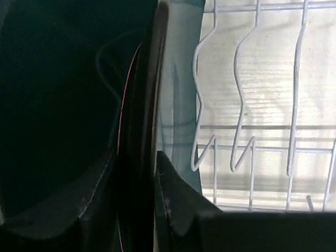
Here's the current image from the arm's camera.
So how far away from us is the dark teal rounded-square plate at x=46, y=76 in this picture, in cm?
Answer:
Looks like 14.0 cm.
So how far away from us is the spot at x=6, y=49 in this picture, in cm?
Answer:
Looks like 11.0 cm.
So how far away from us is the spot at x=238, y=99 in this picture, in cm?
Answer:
Looks like 29.2 cm.
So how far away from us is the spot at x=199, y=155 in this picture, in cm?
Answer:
Looks like 31.6 cm.
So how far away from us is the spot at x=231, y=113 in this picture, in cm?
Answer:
Looks like 29.7 cm.
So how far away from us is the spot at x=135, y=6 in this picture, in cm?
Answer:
Looks like 19.7 cm.
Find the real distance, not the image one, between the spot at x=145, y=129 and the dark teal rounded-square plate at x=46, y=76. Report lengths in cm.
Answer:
Roughly 5.2 cm.
